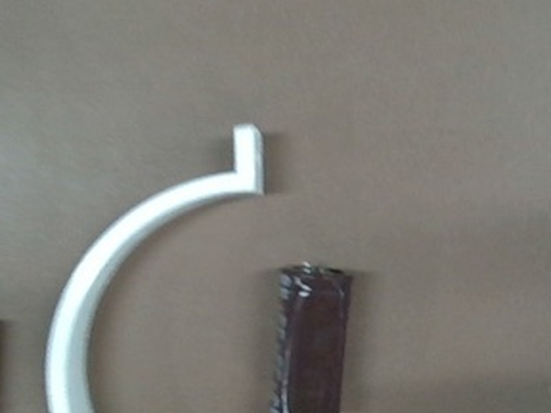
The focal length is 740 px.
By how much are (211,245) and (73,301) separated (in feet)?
0.197

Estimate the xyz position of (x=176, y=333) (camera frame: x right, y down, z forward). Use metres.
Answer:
(-0.042, 0.055, 0.319)

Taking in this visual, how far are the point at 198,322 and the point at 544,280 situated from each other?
0.489 feet

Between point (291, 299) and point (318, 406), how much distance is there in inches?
1.75

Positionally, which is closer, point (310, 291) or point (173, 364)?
point (310, 291)

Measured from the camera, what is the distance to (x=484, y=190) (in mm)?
309

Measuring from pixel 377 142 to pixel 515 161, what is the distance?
2.30 inches

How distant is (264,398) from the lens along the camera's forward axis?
1.038 feet

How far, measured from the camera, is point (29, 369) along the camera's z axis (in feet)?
1.062

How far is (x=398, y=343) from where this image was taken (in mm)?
312

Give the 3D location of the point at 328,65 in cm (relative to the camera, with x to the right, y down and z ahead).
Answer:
(2.2, -5.7, 31.3)

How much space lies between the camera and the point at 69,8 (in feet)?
1.050

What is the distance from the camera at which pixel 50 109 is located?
32.1cm

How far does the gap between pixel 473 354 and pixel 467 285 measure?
0.030 m

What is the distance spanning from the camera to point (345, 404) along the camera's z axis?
0.314 m

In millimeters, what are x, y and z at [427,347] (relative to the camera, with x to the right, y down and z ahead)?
(65, 61, 311)

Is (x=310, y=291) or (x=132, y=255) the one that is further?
(x=132, y=255)

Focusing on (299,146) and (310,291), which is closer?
(310,291)

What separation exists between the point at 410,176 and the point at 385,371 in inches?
3.31

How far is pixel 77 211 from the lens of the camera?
12.64 inches

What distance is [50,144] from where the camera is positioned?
1.055ft
